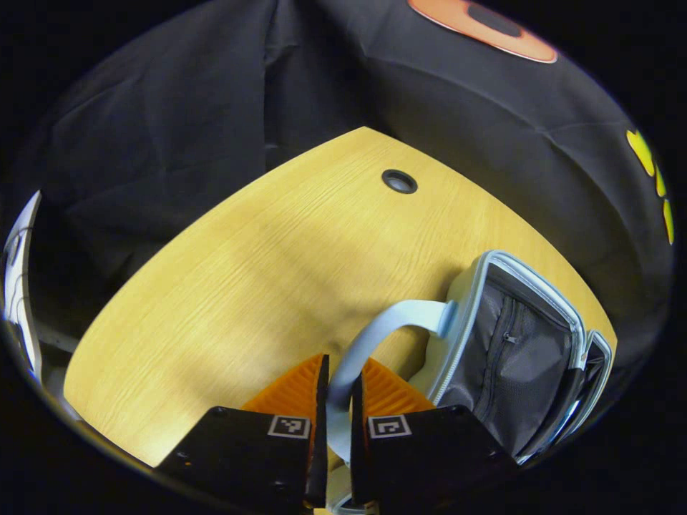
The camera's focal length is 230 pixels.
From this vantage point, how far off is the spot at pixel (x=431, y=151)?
It's 14.5 inches away.
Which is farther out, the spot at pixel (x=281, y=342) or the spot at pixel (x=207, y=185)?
The spot at pixel (x=207, y=185) is further.
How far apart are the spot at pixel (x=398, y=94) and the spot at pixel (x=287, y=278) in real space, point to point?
Looks like 15.5 inches.
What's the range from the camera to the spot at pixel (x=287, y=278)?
The camera is 8.7 inches from the spot at pixel (x=287, y=278).
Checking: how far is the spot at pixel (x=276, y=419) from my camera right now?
2.4 inches from the camera.
